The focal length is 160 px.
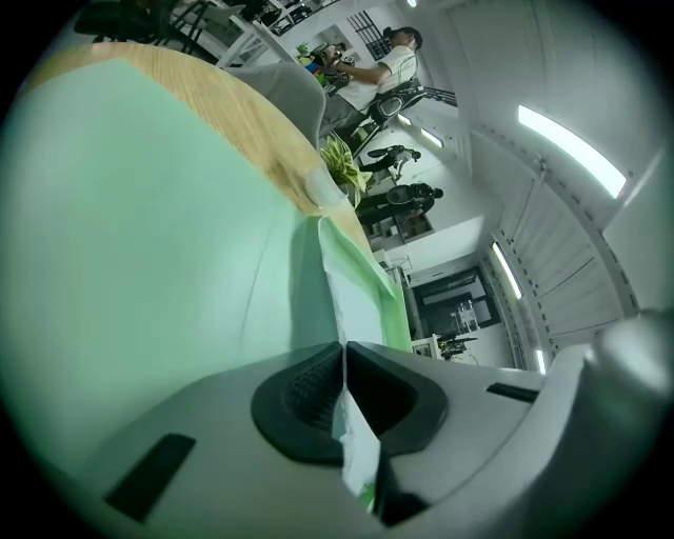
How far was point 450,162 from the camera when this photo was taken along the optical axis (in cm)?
309.7

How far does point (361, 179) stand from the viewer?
0.609 ft

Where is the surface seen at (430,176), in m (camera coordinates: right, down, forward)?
(2.217, -2.181, 3.267)

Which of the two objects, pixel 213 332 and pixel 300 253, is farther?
pixel 300 253

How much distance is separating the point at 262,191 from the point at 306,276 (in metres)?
0.097

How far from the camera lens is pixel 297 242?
14.9 centimetres

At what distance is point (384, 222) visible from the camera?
3.303m

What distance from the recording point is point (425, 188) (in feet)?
7.547

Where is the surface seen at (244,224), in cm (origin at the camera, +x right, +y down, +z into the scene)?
(-8.1, -3.5, 12.3)

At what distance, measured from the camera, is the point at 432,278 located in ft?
14.965

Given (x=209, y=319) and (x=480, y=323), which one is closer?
(x=209, y=319)

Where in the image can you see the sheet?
(353, 315)

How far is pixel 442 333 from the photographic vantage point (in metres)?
3.942

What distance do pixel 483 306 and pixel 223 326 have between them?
5.595m

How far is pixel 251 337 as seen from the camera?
0.099m

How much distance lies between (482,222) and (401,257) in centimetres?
186.3

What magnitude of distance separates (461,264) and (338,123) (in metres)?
4.848

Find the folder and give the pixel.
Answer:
(158, 263)

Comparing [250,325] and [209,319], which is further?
[250,325]
